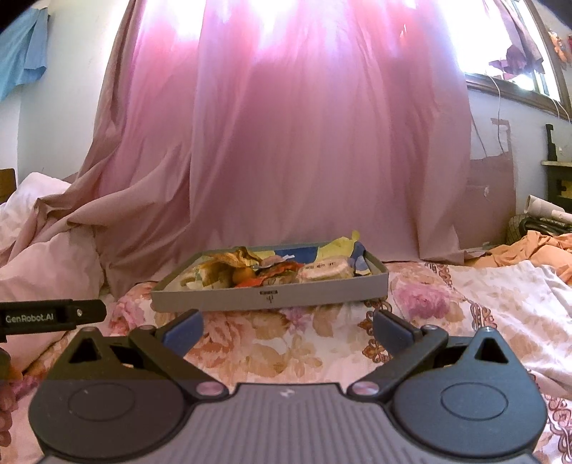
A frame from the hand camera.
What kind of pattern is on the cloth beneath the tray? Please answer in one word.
Floral
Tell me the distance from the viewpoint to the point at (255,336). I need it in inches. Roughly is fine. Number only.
14
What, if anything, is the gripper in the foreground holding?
Nothing
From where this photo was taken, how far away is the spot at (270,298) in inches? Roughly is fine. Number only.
14
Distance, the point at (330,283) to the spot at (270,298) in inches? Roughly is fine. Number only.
3
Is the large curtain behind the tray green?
No, the large curtain is pink.
